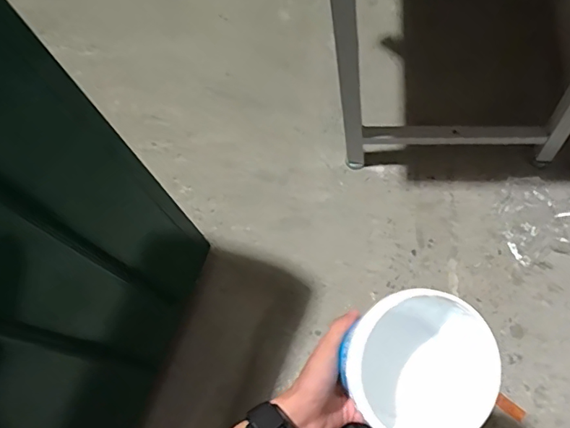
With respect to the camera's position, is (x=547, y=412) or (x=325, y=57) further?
(x=325, y=57)

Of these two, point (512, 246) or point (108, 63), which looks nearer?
point (512, 246)

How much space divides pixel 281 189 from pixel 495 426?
26.06 inches

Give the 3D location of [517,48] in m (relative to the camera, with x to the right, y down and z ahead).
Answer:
(0.522, -0.373, 1.107)

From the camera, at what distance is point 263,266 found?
3.614ft

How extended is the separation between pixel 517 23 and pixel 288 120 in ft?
1.827

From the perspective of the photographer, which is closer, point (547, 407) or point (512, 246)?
point (547, 407)

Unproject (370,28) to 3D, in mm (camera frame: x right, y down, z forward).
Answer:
(211, -449, 1243)

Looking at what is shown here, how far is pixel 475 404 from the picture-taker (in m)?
0.409

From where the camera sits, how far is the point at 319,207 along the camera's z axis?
1.145 meters

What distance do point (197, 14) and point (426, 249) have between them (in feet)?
2.739

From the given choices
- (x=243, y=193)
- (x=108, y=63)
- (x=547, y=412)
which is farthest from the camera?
(x=108, y=63)

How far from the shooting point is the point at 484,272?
1037 millimetres

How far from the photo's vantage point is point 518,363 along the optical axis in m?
0.978

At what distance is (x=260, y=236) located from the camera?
3.737ft

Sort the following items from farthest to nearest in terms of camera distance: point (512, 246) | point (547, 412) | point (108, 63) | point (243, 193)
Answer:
point (108, 63) > point (243, 193) > point (512, 246) > point (547, 412)

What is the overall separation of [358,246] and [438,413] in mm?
672

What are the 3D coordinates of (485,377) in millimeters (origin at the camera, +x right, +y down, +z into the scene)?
(172, 139, 417)

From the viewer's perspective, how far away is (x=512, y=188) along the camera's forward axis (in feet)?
3.569

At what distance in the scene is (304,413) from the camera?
471 mm

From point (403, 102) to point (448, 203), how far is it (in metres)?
0.291

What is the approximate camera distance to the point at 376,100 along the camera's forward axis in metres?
1.177

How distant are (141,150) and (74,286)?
39.7cm
